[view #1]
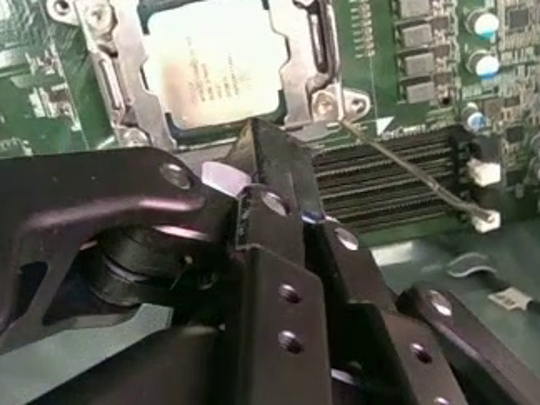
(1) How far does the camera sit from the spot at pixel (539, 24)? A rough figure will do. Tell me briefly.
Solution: Approximately 9 inches.
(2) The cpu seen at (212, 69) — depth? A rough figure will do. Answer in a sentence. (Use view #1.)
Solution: I'd say 9 inches.
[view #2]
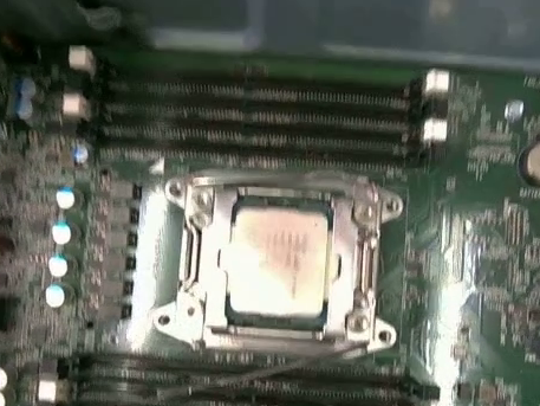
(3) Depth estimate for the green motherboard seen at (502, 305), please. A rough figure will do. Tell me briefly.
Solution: About 8 inches from the camera.
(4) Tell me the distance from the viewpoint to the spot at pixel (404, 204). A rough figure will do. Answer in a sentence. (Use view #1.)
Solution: I'd estimate 11 inches.
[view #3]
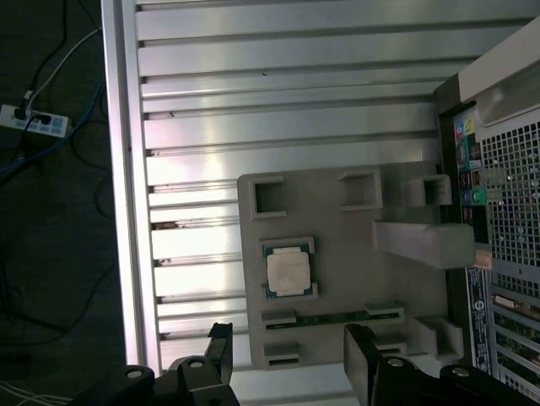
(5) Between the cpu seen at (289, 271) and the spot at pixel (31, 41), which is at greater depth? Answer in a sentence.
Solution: It would be the spot at pixel (31, 41).
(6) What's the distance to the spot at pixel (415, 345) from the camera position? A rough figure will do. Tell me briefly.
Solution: Depth: 14 inches.
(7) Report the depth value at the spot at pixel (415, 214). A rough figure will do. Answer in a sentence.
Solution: It's 14 inches away.
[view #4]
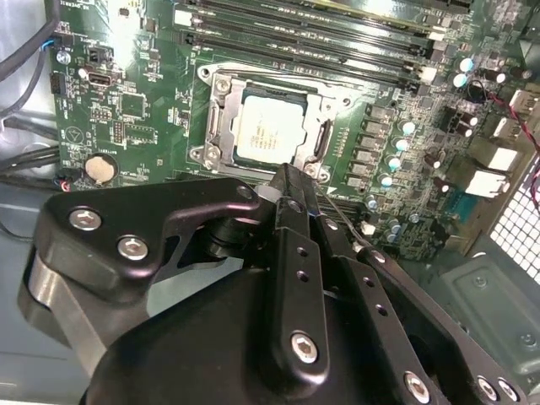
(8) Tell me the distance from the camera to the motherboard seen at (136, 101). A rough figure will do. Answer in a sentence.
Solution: I'd say 9 inches.
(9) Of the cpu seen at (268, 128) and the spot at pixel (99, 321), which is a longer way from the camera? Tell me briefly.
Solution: The cpu seen at (268, 128).
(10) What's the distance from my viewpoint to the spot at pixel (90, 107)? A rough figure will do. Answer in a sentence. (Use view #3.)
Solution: The camera is 46 inches from the spot at pixel (90, 107).
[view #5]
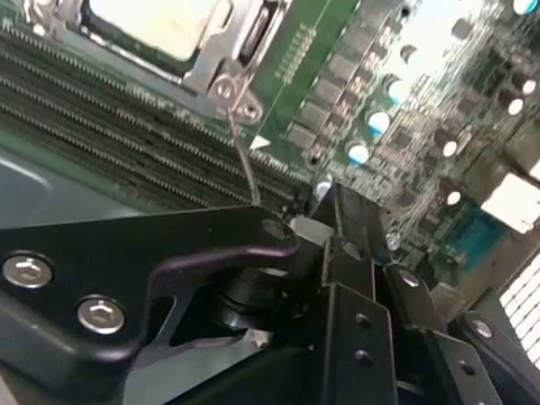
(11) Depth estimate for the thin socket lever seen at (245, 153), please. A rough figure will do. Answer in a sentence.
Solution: That's 9 inches.
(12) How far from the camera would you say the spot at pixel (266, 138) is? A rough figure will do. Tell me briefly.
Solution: Looks like 9 inches.
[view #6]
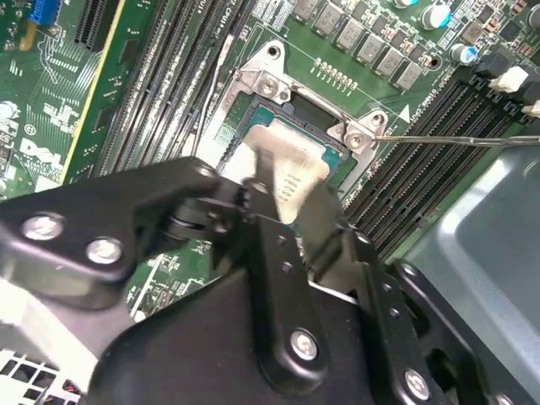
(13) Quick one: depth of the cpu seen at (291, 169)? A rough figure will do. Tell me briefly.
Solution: 6 inches from the camera.
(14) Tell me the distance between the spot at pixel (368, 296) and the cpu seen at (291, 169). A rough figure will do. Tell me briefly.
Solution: About 3 inches, straight-line.
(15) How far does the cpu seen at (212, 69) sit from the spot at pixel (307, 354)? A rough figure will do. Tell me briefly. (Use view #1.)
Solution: 6 inches or so.
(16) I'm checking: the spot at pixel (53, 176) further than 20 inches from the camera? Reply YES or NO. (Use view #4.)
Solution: NO
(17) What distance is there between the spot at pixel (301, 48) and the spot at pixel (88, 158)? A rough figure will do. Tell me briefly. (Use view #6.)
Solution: Close to 4 inches.
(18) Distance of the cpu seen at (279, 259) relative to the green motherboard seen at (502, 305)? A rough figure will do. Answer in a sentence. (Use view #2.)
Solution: My estimate is 4 inches.
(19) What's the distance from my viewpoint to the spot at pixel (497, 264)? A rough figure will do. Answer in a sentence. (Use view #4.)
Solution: I'd say 9 inches.
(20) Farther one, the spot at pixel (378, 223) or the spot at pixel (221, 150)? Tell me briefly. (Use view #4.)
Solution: Looks like the spot at pixel (378, 223).
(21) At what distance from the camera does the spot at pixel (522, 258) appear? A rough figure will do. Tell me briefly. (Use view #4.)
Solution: Depth: 8 inches.
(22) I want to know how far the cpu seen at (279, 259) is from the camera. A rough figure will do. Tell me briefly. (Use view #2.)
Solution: Roughly 8 inches from the viewpoint.
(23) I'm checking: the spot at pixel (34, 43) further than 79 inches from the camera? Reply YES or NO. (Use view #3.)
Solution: NO
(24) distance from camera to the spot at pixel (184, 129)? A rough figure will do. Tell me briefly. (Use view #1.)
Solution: 9 inches.
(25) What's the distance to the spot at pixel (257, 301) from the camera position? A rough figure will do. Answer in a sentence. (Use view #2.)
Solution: I'd estimate 8 inches.
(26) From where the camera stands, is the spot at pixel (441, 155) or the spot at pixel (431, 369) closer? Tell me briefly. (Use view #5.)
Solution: Going with the spot at pixel (431, 369).
